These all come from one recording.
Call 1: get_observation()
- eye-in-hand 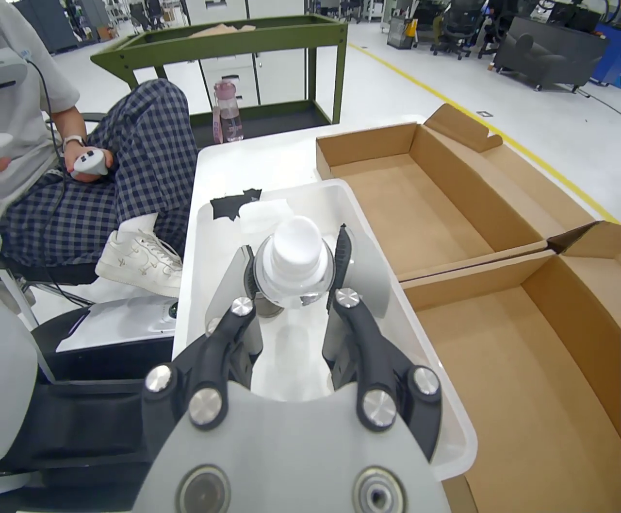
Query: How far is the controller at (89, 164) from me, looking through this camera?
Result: 494 millimeters
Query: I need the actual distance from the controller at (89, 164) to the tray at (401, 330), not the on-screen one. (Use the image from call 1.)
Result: 681 millimeters
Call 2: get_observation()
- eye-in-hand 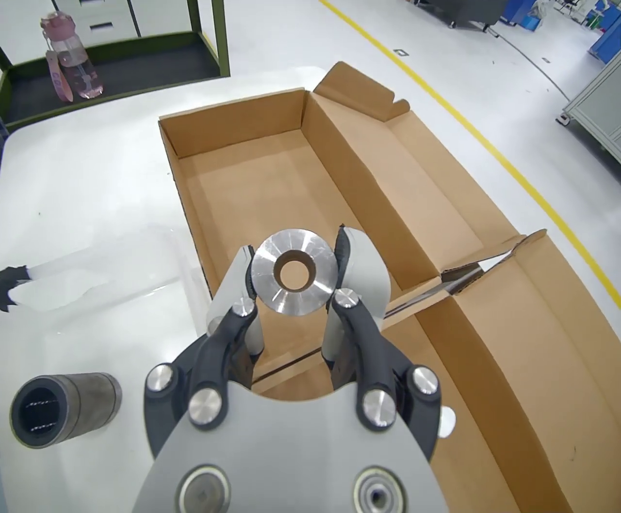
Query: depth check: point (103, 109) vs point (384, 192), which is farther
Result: Point (103, 109)
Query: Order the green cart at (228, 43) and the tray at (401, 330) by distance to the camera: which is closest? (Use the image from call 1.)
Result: The tray
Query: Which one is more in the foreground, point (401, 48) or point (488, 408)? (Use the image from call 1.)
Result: Point (488, 408)
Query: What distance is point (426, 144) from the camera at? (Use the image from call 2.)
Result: 432 millimeters
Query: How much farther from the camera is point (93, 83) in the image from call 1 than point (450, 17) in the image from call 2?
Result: 362 millimeters
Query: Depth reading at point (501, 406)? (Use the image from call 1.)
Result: 220 millimeters
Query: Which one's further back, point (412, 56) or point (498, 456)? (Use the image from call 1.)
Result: Point (412, 56)
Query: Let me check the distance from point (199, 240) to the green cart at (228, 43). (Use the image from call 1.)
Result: 655 millimeters
